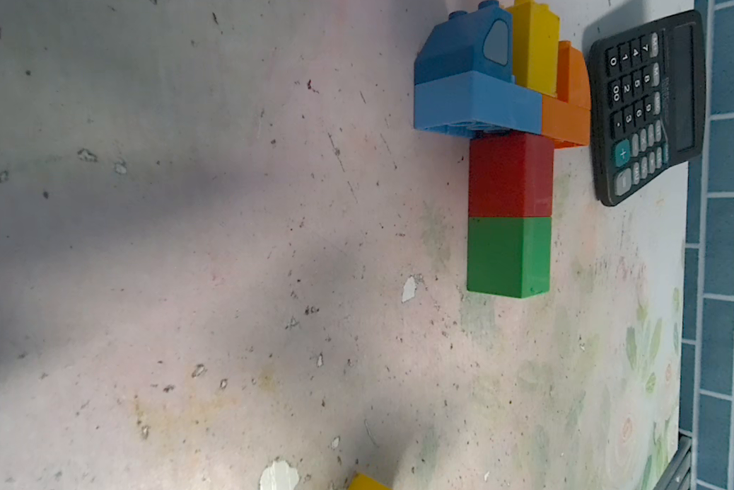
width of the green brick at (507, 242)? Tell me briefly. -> In reality, the green brick at (507, 242) is 0.042 metres wide.
